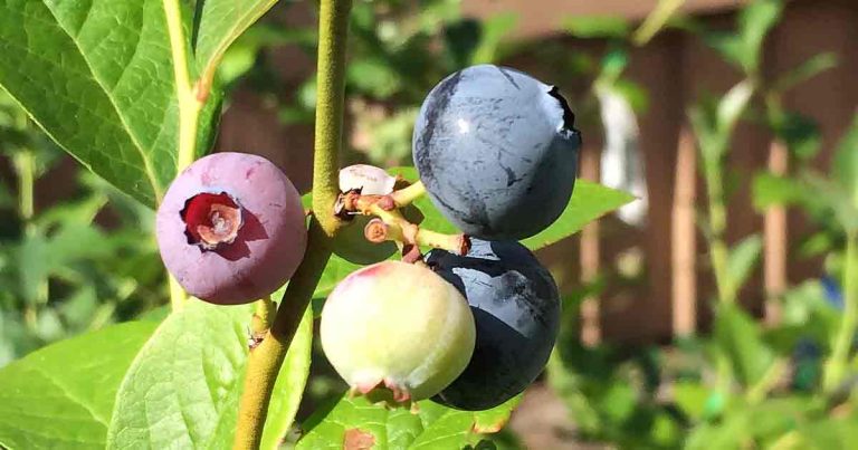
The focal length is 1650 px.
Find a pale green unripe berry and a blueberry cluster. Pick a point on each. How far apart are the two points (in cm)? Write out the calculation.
Pale green unripe berry: at (398, 331), depth: about 14.0 cm
Blueberry cluster: at (426, 299), depth: about 14.0 cm
Gap in the image plane: about 0.4 cm
Depth gap = 14.0 - 14.0 = 0.0 cm
Total distance = sqrt(gap in the image plane^2 + depth gap^2) = sqrt(0.4^2 + 0.0^2) = 0.4 cm
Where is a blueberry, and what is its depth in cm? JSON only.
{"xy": [496, 152], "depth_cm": 14.3}
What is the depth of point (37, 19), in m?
0.175
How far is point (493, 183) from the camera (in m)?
0.144
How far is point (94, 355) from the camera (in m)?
0.191
